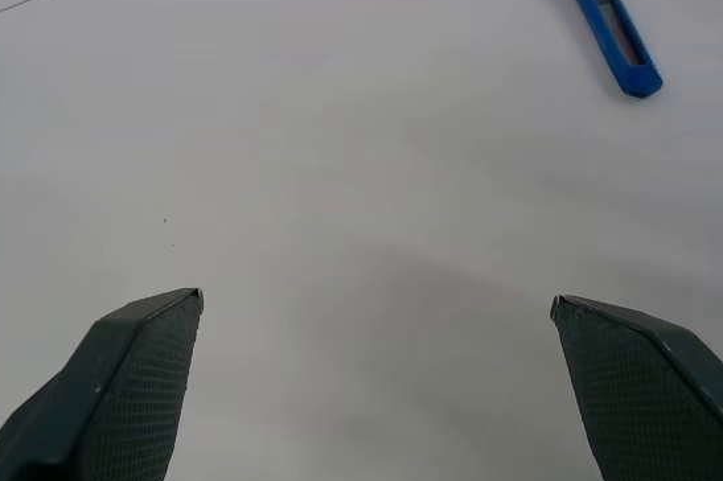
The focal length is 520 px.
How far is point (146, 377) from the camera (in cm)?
7.3
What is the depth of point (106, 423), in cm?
6.2
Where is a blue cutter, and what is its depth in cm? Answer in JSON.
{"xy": [632, 68], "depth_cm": 20.5}
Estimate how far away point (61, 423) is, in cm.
5.8
